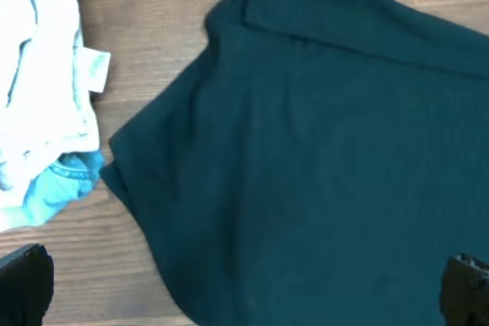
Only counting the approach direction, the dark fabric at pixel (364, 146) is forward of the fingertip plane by 30.3 cm.
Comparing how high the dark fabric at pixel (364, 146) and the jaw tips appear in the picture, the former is higher.
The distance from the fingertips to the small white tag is 31.7 cm.
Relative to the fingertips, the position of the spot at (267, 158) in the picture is higher.
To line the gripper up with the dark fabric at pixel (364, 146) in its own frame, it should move 12.0 cm right and 13.7 cm down.
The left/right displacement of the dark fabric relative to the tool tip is 12.0 cm right.
